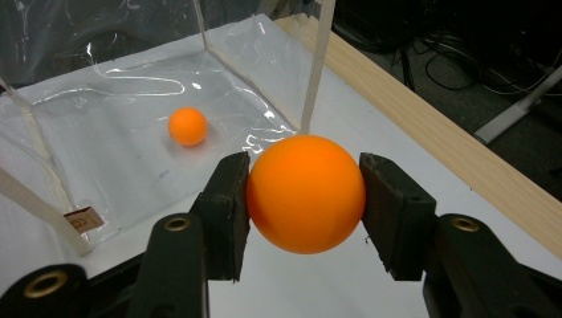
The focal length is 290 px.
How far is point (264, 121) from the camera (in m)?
0.344
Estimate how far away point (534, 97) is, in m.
1.265
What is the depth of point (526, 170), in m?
1.157
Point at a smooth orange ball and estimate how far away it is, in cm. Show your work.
Pixel: (188, 121)
Opposite edges: (168, 126), (206, 126)
Size in pixels = 206 − 168 = 38 px
Physical size ≈ 3.7 cm
Distance = focal length × physical size ÷ size in pixels = 290 × 3.7 ÷ 38 = 28.2 cm
